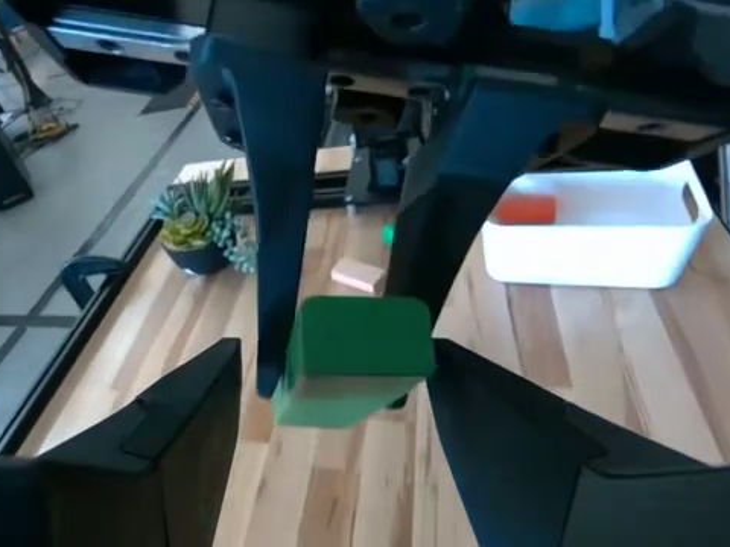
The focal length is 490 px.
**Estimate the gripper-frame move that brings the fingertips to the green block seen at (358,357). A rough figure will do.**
right: 1 mm, up: 12 mm, back: 19 mm

